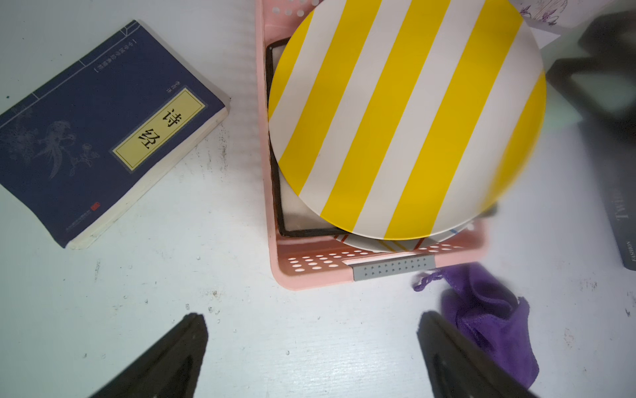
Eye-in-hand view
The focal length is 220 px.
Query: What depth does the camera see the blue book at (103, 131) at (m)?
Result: approx. 0.217 m
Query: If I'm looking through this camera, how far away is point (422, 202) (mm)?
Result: approx. 209 mm
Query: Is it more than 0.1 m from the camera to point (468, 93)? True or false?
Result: true
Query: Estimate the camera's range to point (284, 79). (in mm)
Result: approx. 243 mm
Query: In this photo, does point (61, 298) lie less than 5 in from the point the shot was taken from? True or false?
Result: false
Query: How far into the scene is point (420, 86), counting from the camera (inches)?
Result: approx. 8.4 in
